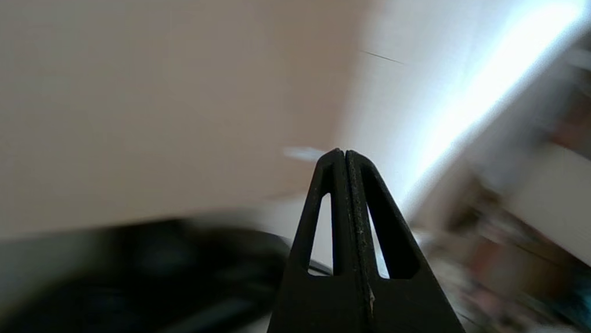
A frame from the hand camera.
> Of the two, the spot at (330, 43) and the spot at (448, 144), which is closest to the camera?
The spot at (330, 43)
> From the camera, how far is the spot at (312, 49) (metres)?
0.540 m
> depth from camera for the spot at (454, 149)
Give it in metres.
0.962 m
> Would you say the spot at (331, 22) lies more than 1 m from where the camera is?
No
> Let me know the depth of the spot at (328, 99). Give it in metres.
0.607 m
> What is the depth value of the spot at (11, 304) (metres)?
0.466 m
